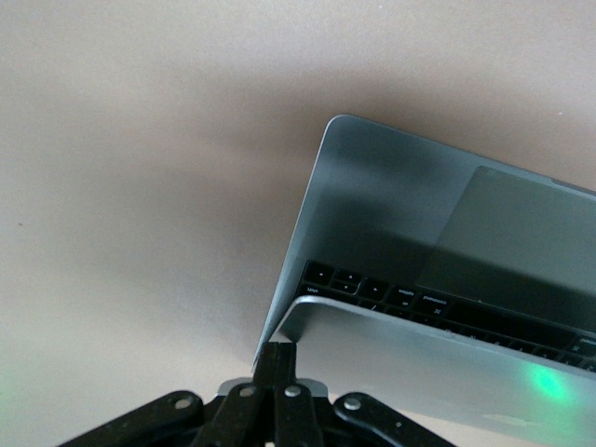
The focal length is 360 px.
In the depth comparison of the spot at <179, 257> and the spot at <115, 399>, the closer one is the spot at <179, 257>.
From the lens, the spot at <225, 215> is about 22 cm away.
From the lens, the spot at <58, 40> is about 18 cm away.
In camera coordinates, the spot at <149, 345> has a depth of 29 cm.
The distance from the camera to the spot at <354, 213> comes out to 21 cm.
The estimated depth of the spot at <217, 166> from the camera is 21 cm.
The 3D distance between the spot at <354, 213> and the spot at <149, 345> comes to 20 cm.
